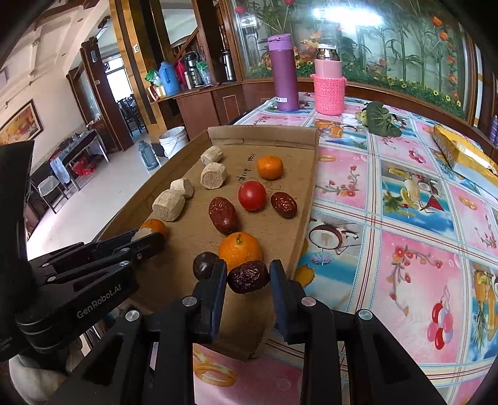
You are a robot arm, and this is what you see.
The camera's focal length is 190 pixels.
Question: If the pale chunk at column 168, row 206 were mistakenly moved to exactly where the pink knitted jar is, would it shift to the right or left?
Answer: right

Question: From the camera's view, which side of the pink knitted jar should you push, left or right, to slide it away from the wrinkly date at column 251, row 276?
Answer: left

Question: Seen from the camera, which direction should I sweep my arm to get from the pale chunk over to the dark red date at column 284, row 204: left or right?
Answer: right

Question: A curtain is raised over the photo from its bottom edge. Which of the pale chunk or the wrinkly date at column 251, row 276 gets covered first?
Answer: the wrinkly date

